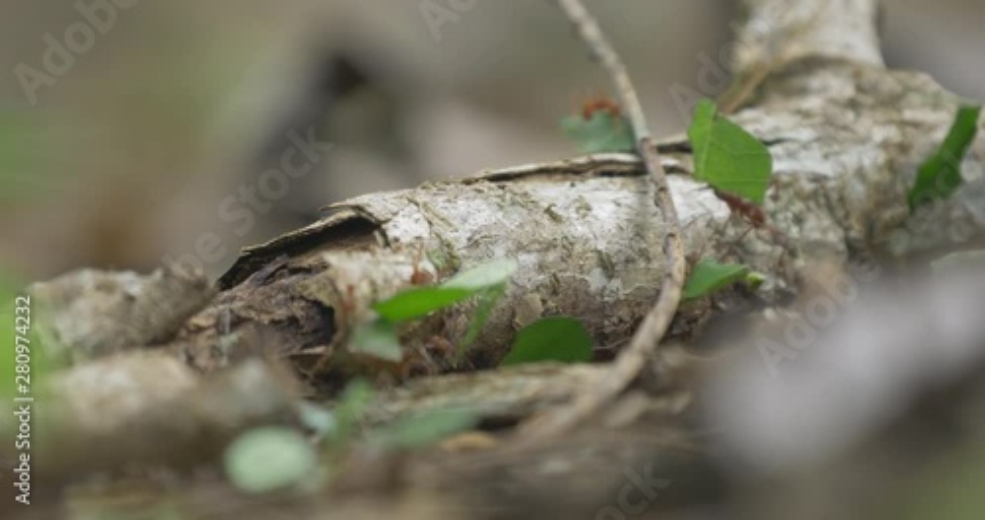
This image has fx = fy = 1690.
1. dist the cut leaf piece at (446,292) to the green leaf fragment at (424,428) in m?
0.025 m
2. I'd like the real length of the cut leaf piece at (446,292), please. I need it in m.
0.017 m
